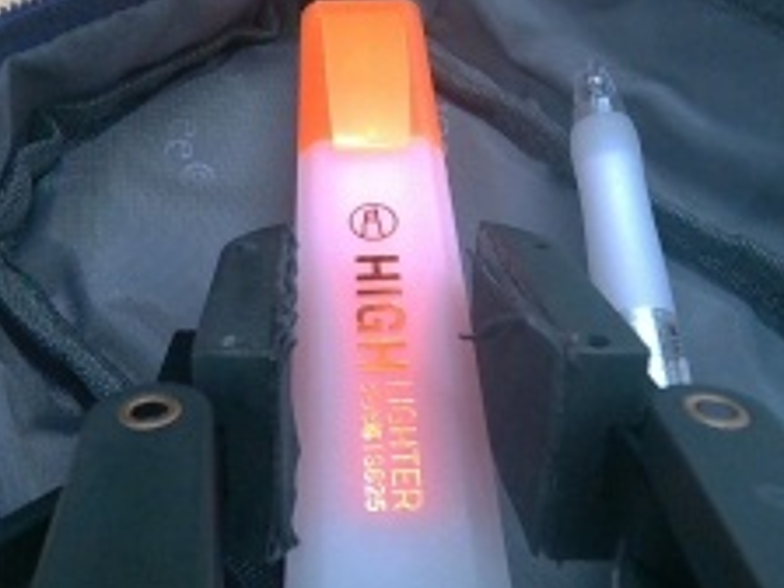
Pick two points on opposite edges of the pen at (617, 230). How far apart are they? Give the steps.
Actual size ≈ 1.1 cm
Edges: (585, 238), (653, 222)
Apparent size = √((653 − 585)² + (238 − 222)²) = 70 px
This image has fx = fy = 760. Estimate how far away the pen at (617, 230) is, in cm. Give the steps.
Depth = focal length × actual size ÷ apparent size = 760 × 1.1 ÷ 70 = 11.9 cm
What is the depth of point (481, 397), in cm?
8.8
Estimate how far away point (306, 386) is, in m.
0.089
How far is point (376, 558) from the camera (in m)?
0.078
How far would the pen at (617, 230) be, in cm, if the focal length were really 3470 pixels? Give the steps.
Depth = focal length × actual size ÷ apparent size = 3470 × 1.1 ÷ 70 = 54.5 cm
